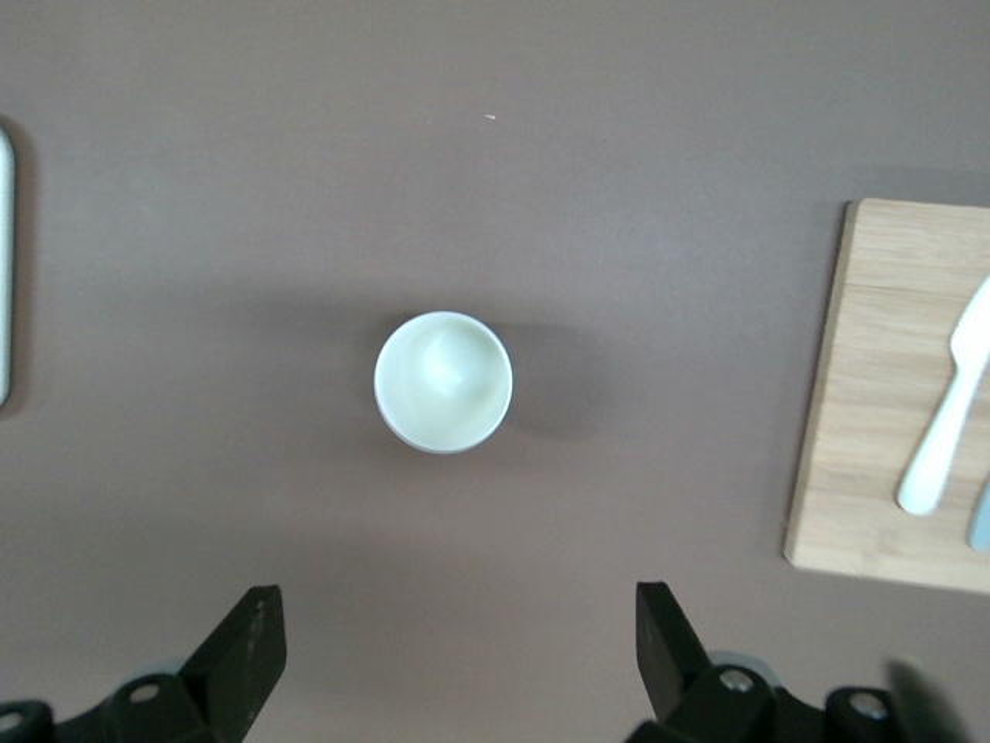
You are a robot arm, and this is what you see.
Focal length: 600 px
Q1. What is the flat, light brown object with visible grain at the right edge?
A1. A wooden cutting board

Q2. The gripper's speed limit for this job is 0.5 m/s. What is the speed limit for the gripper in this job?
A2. 0.5 m/s

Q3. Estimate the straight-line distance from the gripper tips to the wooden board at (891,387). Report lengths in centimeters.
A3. Approx. 33.4 centimetres

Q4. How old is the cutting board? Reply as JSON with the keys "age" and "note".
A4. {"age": null, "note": "The photo can't show how old the board is."}

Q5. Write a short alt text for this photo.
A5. A robot gripper is poised over a grey surface with a small pale cup and a board holding utensils.

